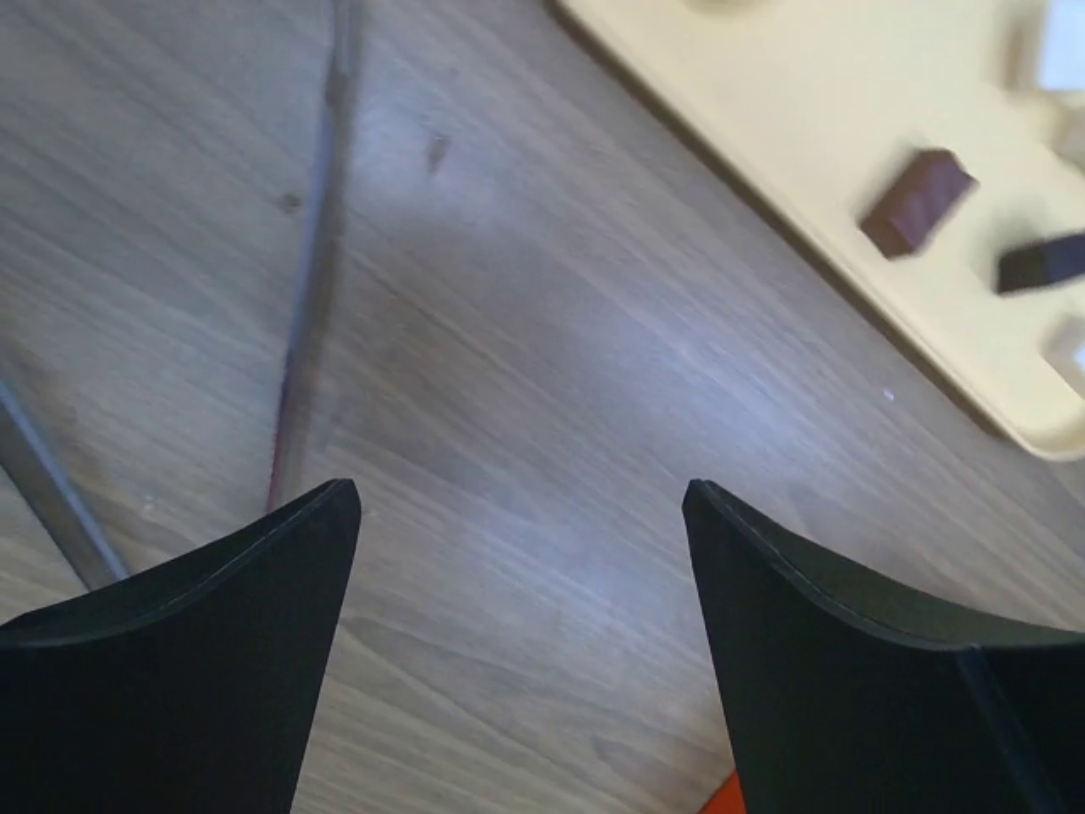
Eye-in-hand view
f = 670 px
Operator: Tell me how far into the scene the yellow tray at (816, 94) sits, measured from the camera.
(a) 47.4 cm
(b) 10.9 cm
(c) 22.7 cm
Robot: c
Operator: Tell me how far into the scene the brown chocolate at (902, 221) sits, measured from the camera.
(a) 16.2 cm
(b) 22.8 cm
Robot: b
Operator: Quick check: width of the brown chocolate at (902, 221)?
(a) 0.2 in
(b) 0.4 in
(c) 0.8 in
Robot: c
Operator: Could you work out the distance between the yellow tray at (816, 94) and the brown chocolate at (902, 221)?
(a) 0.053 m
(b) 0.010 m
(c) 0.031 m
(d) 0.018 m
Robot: a
